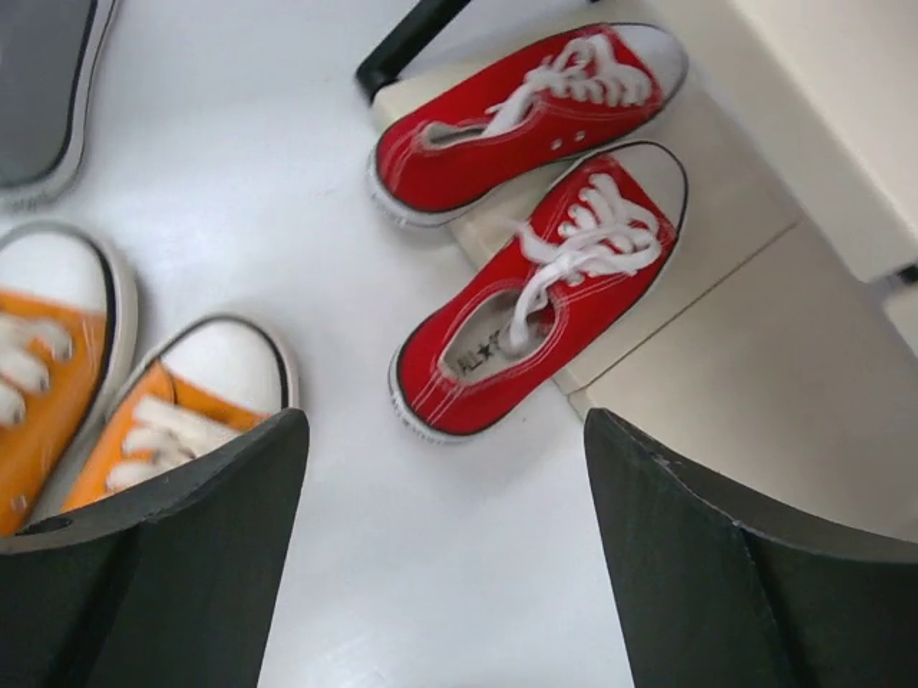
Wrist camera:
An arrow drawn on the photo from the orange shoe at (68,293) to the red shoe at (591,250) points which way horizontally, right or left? Right.
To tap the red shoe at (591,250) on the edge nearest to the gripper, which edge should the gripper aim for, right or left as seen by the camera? Left.
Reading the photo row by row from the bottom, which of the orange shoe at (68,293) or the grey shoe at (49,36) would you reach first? The orange shoe.
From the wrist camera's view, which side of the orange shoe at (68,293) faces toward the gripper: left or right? Right.
